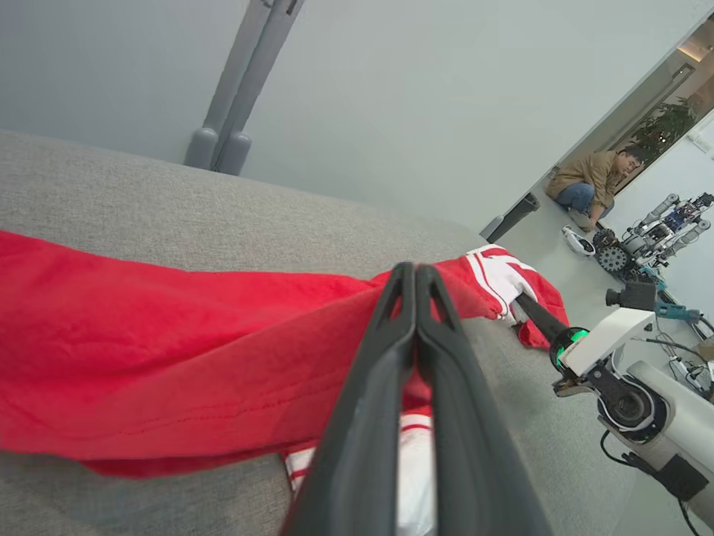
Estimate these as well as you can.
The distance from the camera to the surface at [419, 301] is 0.086 m.
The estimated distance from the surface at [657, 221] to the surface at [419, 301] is 3.466 m.
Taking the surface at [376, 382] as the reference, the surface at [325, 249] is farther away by 0.310 m.
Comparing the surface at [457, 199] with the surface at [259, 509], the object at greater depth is the surface at [457, 199].
